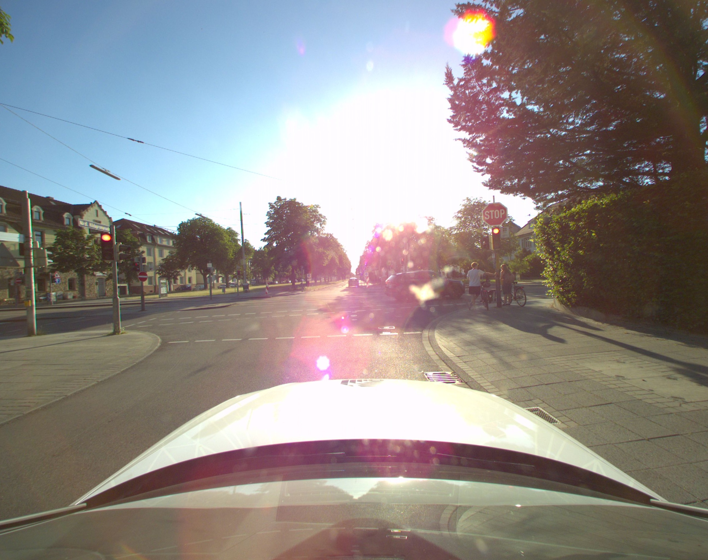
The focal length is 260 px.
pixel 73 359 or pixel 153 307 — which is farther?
pixel 153 307

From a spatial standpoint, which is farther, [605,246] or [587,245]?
[587,245]

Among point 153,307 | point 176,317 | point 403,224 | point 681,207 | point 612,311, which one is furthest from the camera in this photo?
point 403,224

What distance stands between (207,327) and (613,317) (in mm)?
11879

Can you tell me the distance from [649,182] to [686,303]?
2.32 meters

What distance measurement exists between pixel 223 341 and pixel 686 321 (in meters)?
9.69

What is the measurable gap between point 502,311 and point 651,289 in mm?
4054

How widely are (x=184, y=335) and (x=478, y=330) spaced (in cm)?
833

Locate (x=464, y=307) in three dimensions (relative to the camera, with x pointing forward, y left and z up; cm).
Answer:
(1174, -468, -128)

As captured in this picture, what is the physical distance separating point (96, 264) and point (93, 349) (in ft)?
130

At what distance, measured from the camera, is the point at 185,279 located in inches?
2876

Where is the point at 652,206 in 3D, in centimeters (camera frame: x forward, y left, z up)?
(497, -551, 133)

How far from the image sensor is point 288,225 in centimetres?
4154

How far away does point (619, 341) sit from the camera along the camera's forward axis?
4.82 metres

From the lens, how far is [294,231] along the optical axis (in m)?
37.8

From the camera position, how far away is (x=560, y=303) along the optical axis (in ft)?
27.4

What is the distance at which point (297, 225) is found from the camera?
37.8 metres

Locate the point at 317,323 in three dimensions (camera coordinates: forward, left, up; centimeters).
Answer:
(922, 145, -154)

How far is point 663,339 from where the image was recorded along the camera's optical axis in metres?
4.71

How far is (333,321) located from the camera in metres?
9.49

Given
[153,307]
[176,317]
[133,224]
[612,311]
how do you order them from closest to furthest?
1. [612,311]
2. [176,317]
3. [153,307]
4. [133,224]

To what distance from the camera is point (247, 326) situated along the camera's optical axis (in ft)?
29.7

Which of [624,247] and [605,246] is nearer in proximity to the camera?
[624,247]
